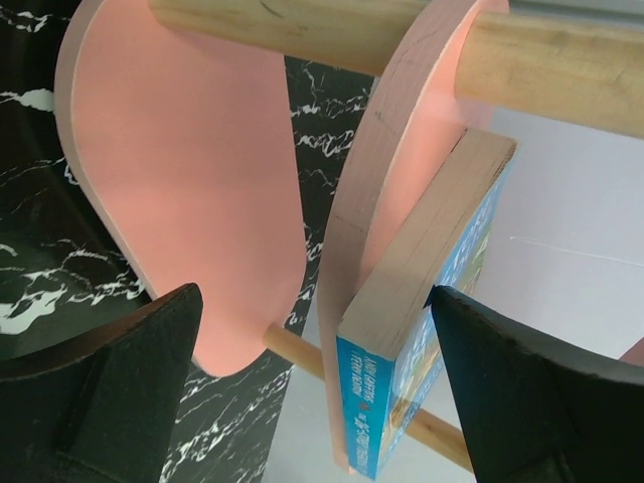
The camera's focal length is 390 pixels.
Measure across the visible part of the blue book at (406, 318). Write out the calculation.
Physical size ≈ 14.4 cm
Endpoints: (345, 423), (511, 140)
Size in pixels = √((511 − 345)² + (423 − 140)²) = 328 px
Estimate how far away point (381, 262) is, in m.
0.14
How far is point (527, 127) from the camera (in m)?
0.46
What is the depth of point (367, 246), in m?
0.12
